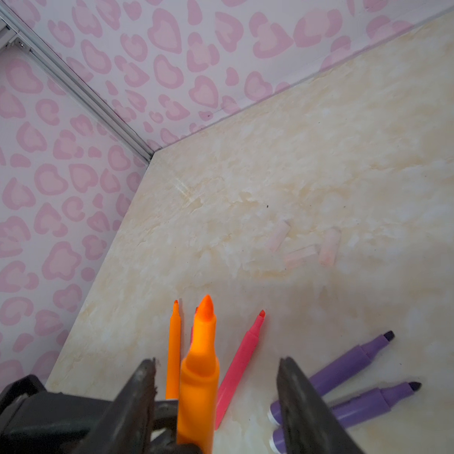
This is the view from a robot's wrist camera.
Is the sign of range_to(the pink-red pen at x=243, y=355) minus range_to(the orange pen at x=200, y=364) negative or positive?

positive

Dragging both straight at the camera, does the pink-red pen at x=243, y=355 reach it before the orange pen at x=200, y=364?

no

